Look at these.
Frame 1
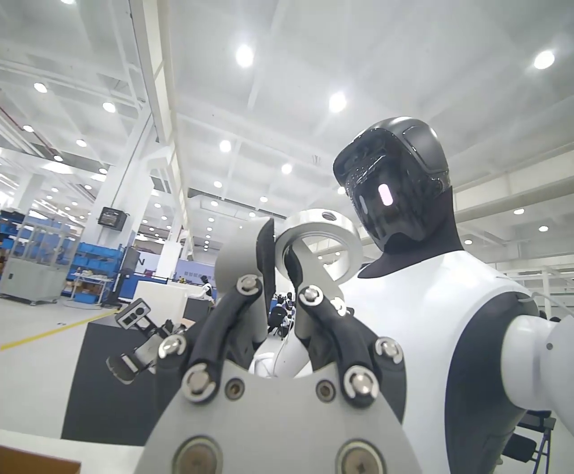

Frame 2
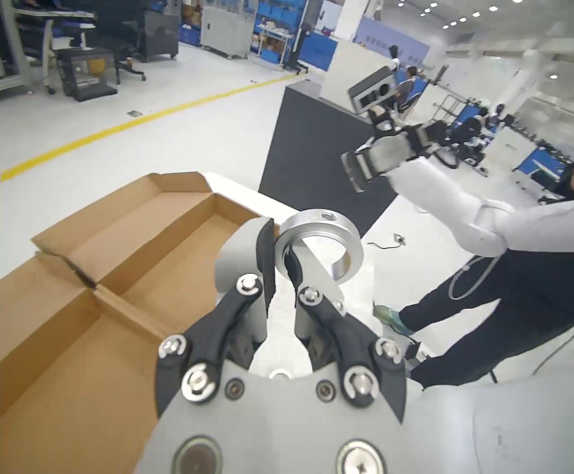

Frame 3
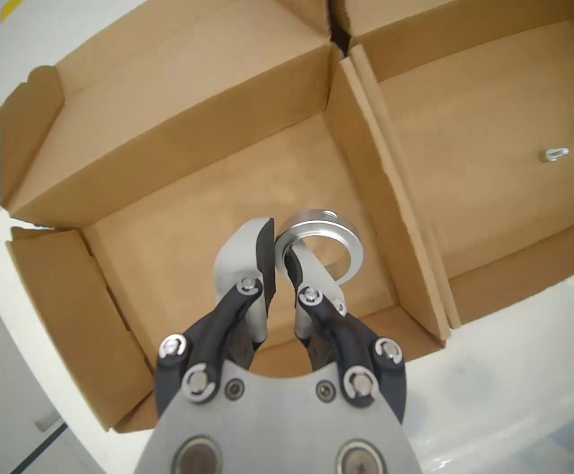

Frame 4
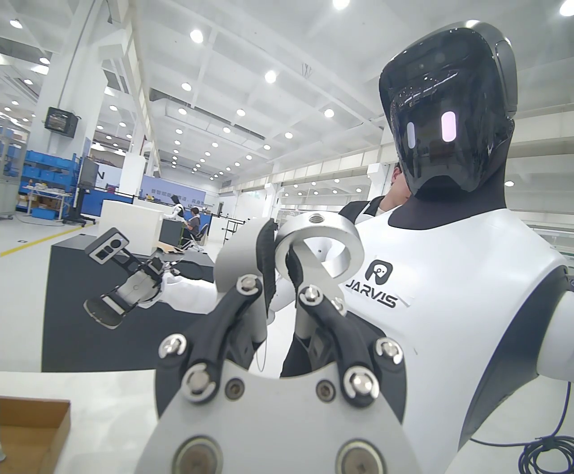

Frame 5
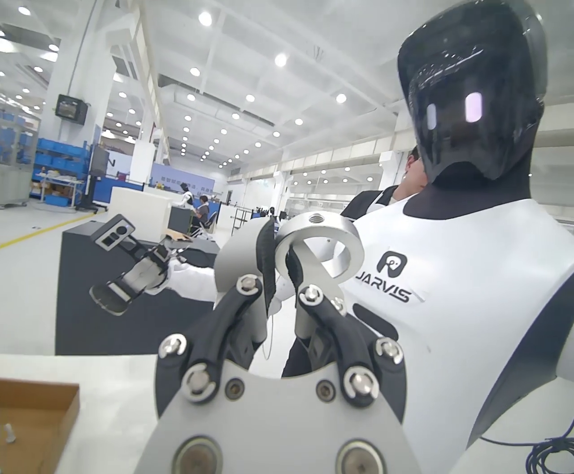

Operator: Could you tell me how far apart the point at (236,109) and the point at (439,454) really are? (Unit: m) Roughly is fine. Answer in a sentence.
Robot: The vector from the point at (236,109) to the point at (439,454) has a length of 8.0 m.
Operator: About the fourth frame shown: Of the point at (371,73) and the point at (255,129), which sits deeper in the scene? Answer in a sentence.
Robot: Between the point at (371,73) and the point at (255,129), the greater distance from the camera belongs to the point at (255,129).
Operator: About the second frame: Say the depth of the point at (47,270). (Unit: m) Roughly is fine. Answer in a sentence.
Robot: The point at (47,270) lies at roughly 0.4 m from the camera.
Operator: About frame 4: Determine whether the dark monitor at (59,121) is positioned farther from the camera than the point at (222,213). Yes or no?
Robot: no
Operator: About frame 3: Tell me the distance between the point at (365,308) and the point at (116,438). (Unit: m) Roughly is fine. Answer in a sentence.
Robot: As the crow flies, the point at (365,308) to the point at (116,438) is 0.4 m.
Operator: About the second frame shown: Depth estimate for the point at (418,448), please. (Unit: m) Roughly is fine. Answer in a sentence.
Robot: The point at (418,448) appears at a camera distance of 0.3 m.
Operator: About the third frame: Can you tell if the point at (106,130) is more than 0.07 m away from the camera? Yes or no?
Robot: yes
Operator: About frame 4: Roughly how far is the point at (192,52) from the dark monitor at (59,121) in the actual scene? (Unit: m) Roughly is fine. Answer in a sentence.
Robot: The estimated distance from the dark monitor at (59,121) to the point at (192,52) is 3.4 m.
